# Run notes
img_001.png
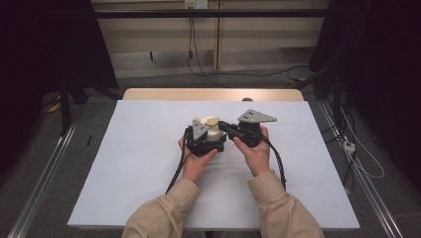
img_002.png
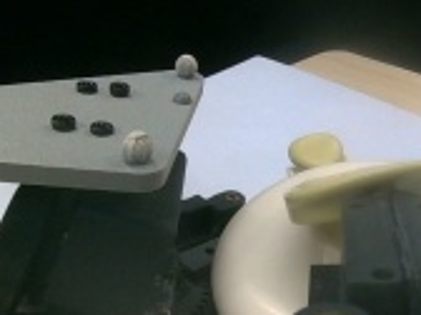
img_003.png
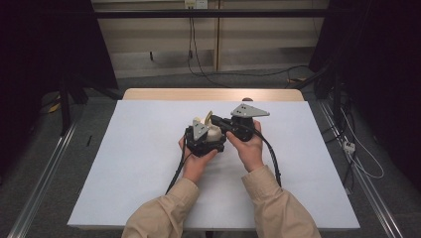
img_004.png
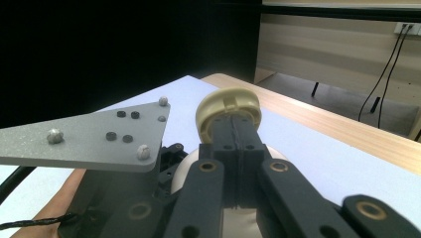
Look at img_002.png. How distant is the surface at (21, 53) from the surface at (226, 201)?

66.0 cm.

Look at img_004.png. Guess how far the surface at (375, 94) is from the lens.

119.2 cm.

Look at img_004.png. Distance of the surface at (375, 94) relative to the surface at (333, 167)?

121.9 cm.

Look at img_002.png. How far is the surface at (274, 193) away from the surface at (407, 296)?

8.1 cm.

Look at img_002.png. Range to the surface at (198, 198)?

19.6 cm.

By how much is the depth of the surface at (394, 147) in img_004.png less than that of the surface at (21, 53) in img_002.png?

47.5 cm.

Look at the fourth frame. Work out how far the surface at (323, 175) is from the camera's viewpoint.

26.0 cm.

